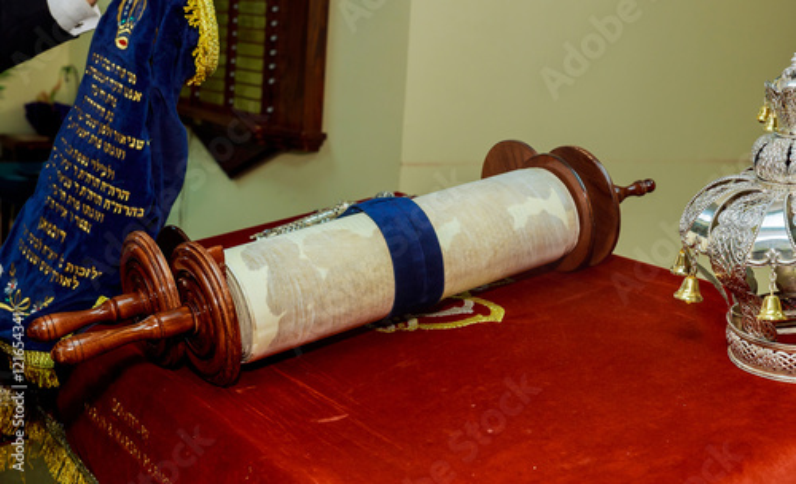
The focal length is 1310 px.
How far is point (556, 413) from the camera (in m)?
1.423
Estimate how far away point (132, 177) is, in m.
1.655
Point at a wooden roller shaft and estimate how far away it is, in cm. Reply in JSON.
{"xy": [217, 304], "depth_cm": 138.9}
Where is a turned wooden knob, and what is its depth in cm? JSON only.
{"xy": [123, 336], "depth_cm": 138.2}
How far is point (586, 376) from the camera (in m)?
1.510
